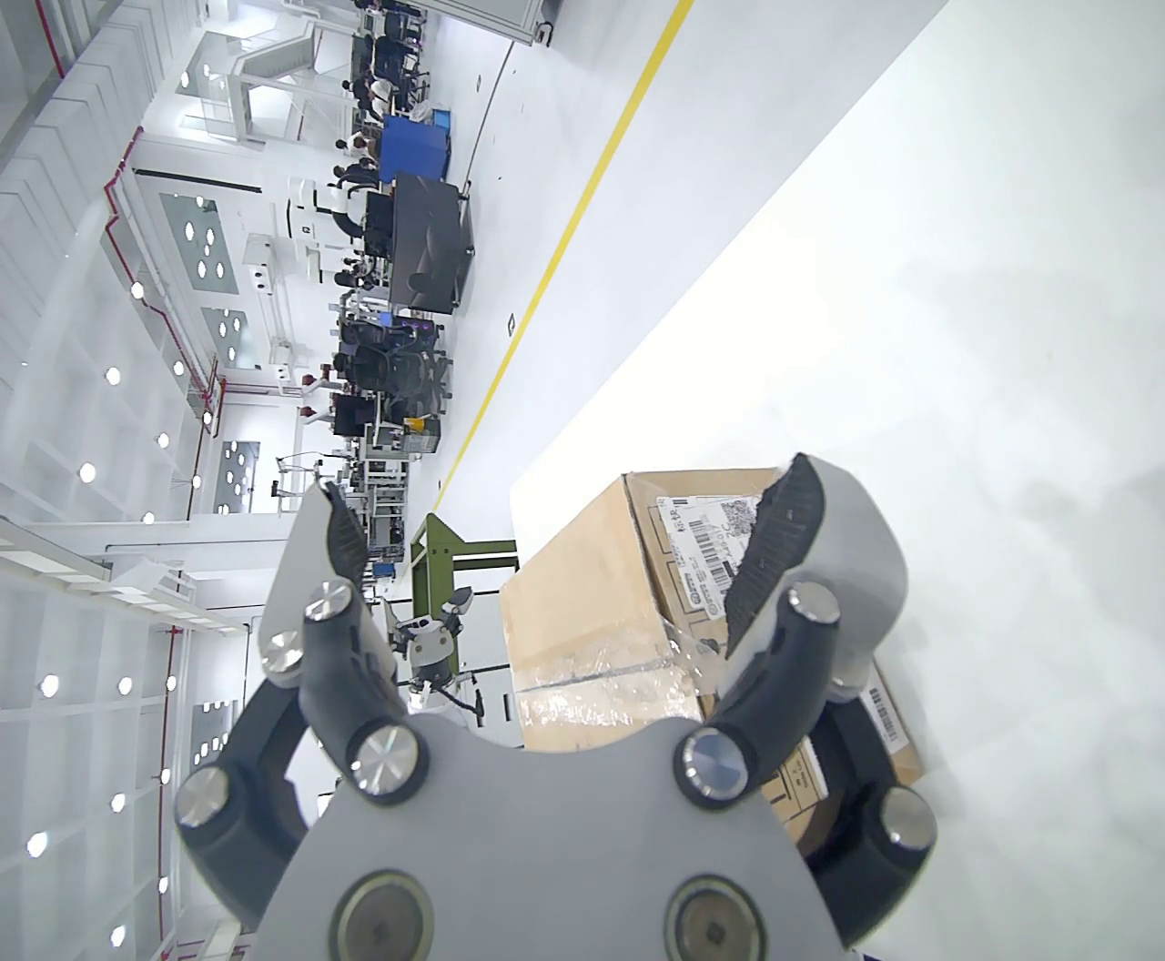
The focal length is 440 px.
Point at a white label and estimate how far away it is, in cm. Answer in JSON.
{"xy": [710, 531], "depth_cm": 31.7}
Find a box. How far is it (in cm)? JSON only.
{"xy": [580, 635], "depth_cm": 35.0}
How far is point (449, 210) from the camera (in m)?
3.771
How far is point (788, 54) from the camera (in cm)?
102.2
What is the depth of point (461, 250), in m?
3.843
